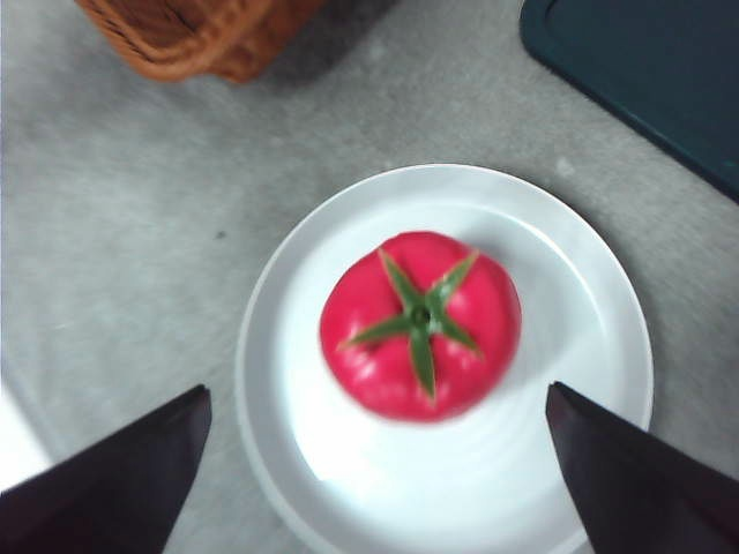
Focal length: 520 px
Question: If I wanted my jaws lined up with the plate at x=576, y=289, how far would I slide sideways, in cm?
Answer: right: 8.8

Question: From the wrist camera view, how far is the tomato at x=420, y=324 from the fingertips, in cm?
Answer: 7.0

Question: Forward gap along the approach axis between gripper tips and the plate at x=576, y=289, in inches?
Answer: 4.4

